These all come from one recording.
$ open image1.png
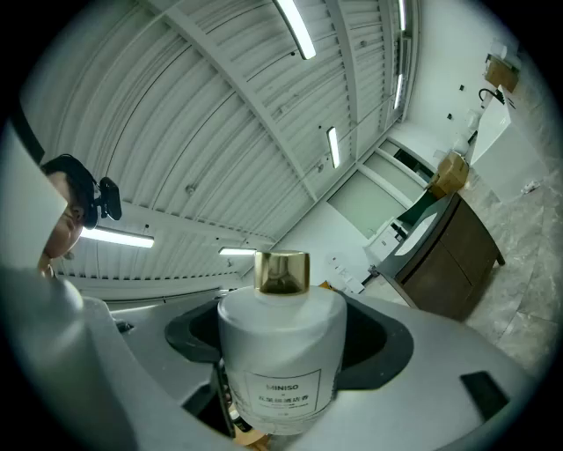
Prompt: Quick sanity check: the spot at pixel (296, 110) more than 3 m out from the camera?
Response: no

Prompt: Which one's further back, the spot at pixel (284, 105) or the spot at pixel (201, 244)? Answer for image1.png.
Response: spot at pixel (201, 244)

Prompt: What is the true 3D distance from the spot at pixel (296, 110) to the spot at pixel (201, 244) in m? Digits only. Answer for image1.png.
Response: 3.09

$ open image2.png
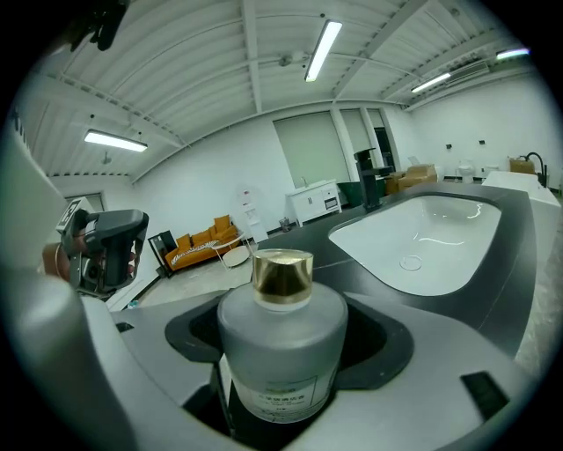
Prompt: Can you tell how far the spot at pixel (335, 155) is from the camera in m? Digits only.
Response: 3.06

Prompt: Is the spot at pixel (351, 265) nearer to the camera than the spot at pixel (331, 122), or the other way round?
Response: spot at pixel (351, 265)

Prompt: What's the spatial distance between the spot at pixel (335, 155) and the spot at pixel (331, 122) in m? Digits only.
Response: 0.94

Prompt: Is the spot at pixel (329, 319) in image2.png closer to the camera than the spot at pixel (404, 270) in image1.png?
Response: yes

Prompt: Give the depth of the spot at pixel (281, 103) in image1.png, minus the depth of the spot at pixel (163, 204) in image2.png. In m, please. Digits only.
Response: -1.21

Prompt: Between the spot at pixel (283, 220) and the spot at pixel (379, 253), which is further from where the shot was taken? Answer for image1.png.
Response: spot at pixel (283, 220)

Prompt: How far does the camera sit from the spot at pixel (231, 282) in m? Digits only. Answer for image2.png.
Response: 1.73

